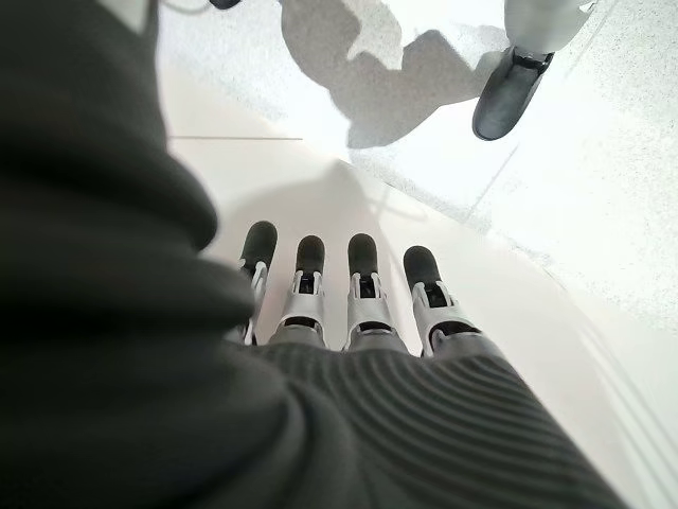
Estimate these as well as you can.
How long would a straight line from pixel <396, 112> to pixel <637, 69> be?
A. 147 millimeters B. 648 millimeters C. 309 millimeters
Answer:
C
Estimate the camera's range to pixel <405, 138>.
A. 122 millimeters B. 244 millimeters C. 489 millimeters D. 61 millimeters
Answer:
C
Tell me how far into the scene pixel <574, 180> sits, measured from the camera.
A. 447 millimeters B. 201 millimeters C. 300 millimeters D. 135 millimeters
Answer:
A
What distance separates pixel <428, 72> from pixel <574, 180>?
A. 489 millimeters B. 262 millimeters
Answer:
B
How far does pixel <637, 69> lie from the point of view of this shot?
A. 818 millimeters B. 390 millimeters C. 1718 millimeters D. 3605 millimeters
Answer:
B
Could you estimate how far pixel <428, 72> is from the camera?
A. 906 millimeters B. 456 millimeters
Answer:
B
